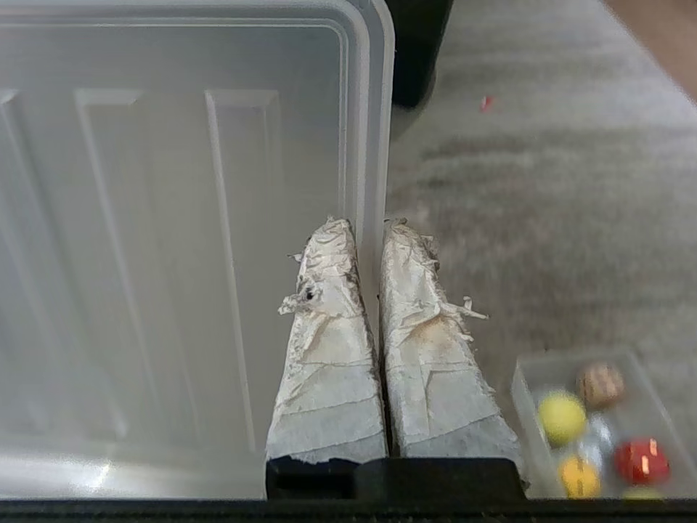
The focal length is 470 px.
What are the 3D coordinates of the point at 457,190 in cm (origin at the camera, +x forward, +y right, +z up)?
(103.1, 23.6, 15.3)

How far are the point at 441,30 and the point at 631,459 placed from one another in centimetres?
87.2

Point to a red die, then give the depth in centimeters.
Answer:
(642, 460), 63.9 centimeters

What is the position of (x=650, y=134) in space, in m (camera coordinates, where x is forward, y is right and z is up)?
(1.147, 0.720, 0.304)

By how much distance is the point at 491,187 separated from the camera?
3.399 feet

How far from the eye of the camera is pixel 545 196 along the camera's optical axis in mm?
1019

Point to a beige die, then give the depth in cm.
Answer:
[600,383], 70.2 cm

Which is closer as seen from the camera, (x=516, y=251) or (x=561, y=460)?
(x=561, y=460)

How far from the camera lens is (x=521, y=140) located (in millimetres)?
1135

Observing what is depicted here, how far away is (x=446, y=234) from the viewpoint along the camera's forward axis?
0.952m

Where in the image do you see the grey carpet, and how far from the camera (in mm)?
(586,218), 979 mm

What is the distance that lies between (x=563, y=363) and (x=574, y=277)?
0.239m

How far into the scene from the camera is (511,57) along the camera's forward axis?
1373 millimetres

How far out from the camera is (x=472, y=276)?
0.889 metres

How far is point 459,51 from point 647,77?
0.508 meters

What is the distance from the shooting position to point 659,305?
2.789 ft

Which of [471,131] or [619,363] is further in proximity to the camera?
[471,131]

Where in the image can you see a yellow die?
(578, 475)

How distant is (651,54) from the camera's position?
4.496 ft

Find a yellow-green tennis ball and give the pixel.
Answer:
(560, 418)

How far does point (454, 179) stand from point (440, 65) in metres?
0.476

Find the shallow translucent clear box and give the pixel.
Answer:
(523,391)

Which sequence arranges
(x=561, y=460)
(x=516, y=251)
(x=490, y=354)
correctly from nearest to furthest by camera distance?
(x=561, y=460) → (x=490, y=354) → (x=516, y=251)
